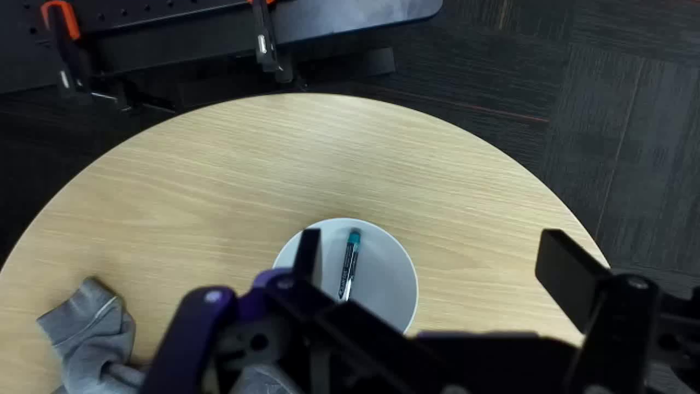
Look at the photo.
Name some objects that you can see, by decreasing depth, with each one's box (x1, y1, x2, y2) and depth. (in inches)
1. white bowl: [273, 218, 418, 333]; 20.1 in
2. teal marker: [339, 230, 361, 301]; 19.8 in
3. gray sock: [37, 278, 144, 394]; 19.3 in
4. orange black clamp: [248, 0, 281, 73]; 16.6 in

